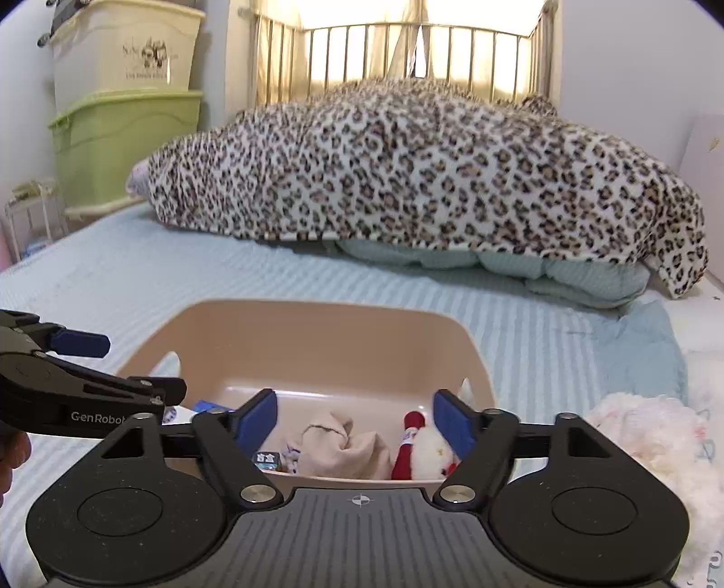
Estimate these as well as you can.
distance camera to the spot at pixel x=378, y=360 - 360 millimetres
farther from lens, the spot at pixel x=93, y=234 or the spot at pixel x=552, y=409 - the spot at pixel x=93, y=234
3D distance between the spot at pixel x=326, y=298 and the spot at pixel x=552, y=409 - 387 millimetres
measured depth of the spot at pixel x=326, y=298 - 568 millimetres
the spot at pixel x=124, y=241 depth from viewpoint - 780 millimetres
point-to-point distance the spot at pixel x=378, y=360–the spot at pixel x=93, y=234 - 1053 millimetres
